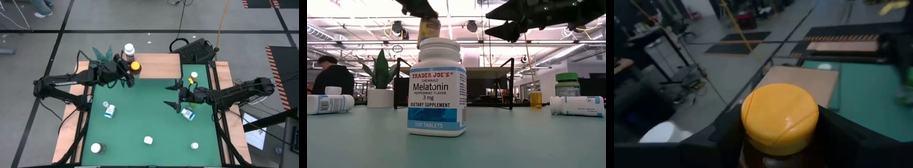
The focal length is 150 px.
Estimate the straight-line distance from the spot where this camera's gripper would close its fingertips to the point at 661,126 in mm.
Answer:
177

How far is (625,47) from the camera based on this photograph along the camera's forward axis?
2345 mm

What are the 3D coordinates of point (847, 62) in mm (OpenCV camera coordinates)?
(330, -92, 597)

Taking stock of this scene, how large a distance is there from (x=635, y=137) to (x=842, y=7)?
4.178 m

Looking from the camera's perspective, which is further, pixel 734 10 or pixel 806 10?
pixel 734 10

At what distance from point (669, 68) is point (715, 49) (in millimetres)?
1052

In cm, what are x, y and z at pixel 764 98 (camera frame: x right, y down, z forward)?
(0.0, 0.9, 9.7)

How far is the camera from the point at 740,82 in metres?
2.198

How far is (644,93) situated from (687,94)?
617 millimetres

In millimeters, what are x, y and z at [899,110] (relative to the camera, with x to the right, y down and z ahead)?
(359, 67, 399)

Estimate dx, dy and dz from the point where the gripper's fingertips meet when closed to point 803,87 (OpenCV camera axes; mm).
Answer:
(84, -14, 256)

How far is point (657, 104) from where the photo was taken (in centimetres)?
194.7

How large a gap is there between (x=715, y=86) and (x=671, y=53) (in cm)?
228.1

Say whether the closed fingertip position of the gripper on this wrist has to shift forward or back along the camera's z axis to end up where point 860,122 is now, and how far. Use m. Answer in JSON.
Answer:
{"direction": "forward", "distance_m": 0.297}

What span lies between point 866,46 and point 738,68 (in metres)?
2.091

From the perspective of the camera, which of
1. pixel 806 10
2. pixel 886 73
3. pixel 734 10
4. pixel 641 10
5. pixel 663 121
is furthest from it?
pixel 734 10

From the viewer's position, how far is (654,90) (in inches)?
75.80

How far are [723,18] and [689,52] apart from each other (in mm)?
1697

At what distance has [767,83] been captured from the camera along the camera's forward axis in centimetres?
41.8

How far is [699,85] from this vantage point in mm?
2496

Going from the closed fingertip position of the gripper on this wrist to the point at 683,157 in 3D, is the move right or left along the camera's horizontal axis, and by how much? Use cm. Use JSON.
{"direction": "left", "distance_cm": 3.1}

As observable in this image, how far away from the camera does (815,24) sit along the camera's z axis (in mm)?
2865

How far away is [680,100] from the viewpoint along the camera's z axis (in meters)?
2.267

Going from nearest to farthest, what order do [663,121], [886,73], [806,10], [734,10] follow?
[886,73]
[663,121]
[806,10]
[734,10]

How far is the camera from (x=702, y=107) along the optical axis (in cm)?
203.4

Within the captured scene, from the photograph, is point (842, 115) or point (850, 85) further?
point (850, 85)

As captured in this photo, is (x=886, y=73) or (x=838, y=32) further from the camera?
(x=838, y=32)
